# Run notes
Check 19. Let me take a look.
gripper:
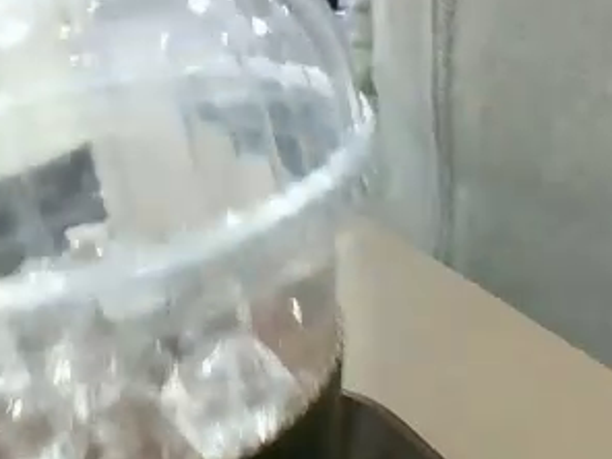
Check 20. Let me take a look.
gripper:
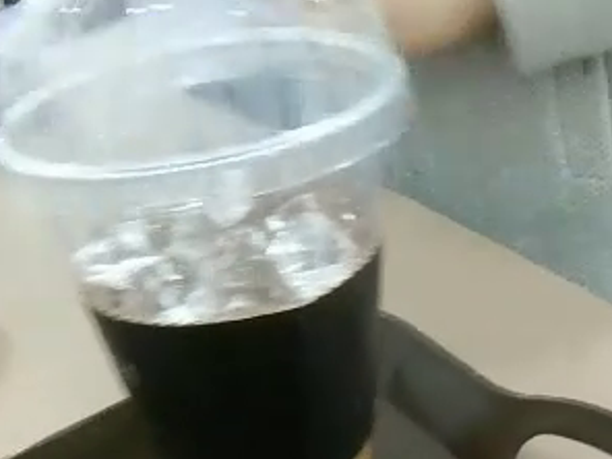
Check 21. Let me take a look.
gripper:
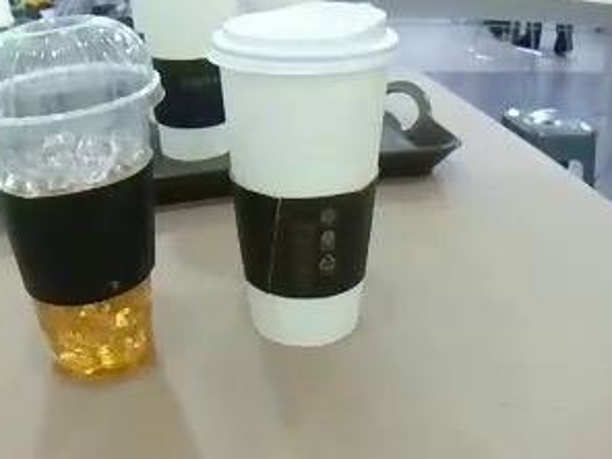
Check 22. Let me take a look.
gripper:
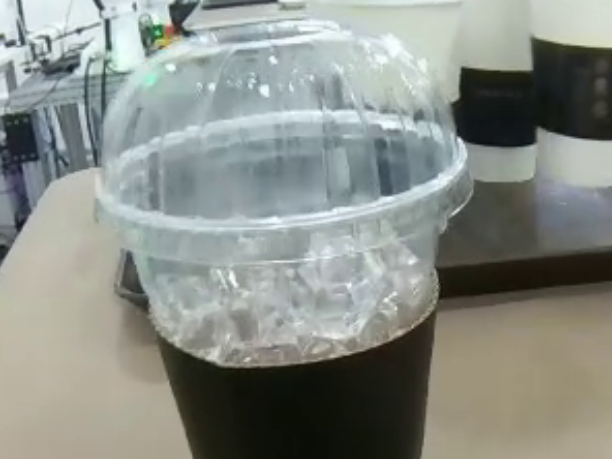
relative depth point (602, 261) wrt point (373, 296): 25.7 cm
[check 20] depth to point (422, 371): 27.1 cm
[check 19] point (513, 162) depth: 41.6 cm
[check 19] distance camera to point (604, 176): 37.5 cm
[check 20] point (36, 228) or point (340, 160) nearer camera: point (340, 160)
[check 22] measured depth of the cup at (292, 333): 16.4 cm
